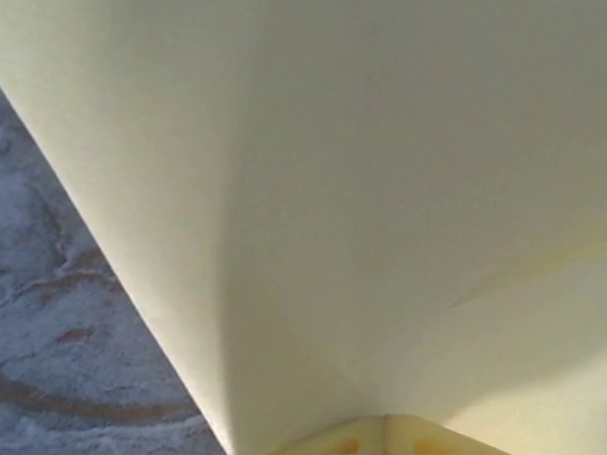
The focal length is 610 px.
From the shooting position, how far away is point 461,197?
0.300ft

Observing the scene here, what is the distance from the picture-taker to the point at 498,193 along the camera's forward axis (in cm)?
9.5

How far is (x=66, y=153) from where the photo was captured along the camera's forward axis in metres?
0.069

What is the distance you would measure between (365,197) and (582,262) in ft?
0.154

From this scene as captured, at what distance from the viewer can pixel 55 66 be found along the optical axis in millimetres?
67

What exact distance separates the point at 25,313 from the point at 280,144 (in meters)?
0.035

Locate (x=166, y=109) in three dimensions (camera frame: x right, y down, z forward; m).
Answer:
(-0.016, -0.014, 0.072)

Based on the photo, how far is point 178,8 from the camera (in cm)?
7.0

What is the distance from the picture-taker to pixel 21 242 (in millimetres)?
69

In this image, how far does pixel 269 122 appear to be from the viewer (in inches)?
3.04

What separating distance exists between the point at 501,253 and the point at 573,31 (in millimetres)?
39

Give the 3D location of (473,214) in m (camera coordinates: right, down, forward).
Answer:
(0.026, -0.002, 0.093)

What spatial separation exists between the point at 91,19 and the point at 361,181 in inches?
1.50

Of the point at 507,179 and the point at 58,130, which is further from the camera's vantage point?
the point at 507,179

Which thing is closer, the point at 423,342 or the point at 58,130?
the point at 58,130

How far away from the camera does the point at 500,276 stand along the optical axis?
0.097 m

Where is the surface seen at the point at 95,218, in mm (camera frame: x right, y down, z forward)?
(-23, -1, 72)

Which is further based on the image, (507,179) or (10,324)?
(507,179)

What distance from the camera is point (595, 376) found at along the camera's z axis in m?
0.110

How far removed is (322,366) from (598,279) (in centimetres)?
5.6
